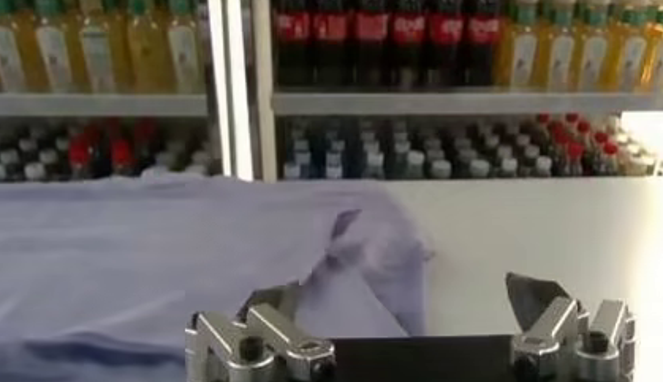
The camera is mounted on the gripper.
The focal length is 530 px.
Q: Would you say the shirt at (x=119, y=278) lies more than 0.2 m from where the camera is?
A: Yep
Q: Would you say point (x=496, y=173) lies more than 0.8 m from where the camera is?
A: Yep
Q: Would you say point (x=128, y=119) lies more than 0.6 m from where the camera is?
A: Yep
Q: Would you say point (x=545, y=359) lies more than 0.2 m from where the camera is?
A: Nope
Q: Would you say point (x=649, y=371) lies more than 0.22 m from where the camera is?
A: Yep
